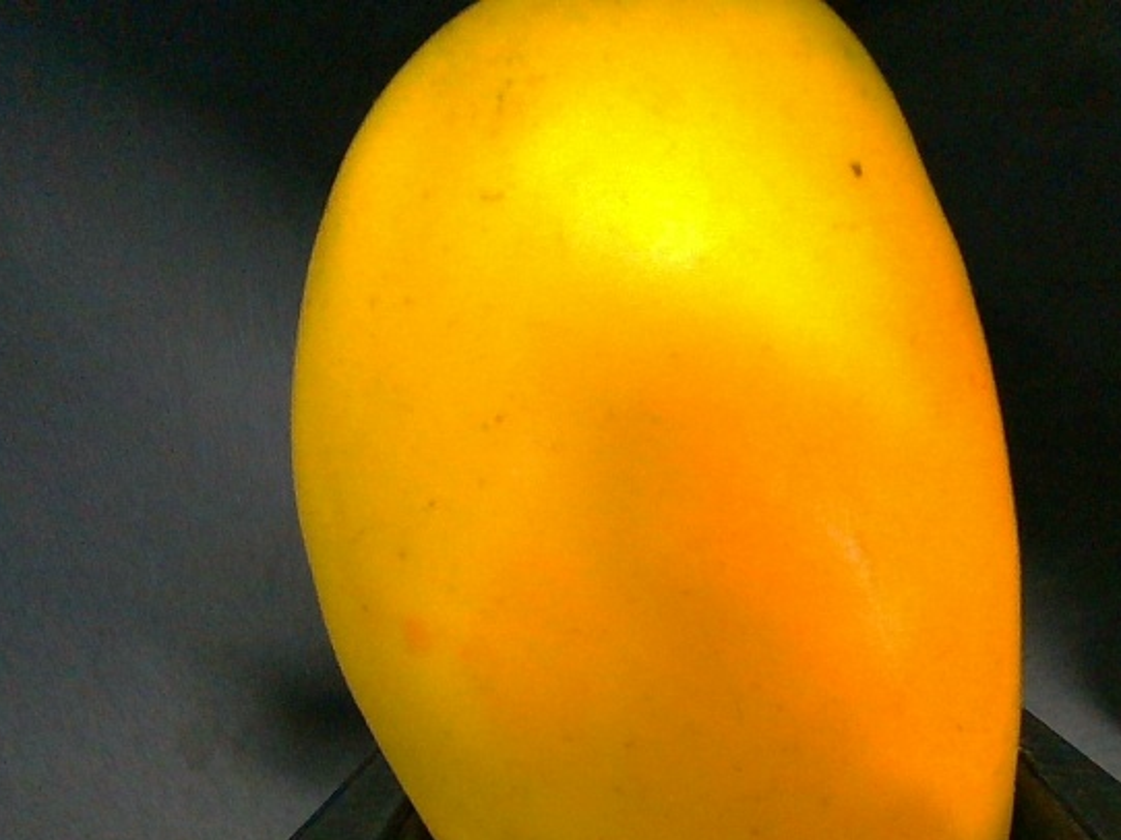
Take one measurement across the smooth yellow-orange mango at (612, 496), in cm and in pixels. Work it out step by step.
Actual size ≈ 6.1 cm
Opposite edges: (296, 496), (1012, 496)
Size in pixels = 1012 - 296 = 716 px
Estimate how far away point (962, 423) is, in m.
0.06
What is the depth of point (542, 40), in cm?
6.1
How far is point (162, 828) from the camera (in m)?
0.13
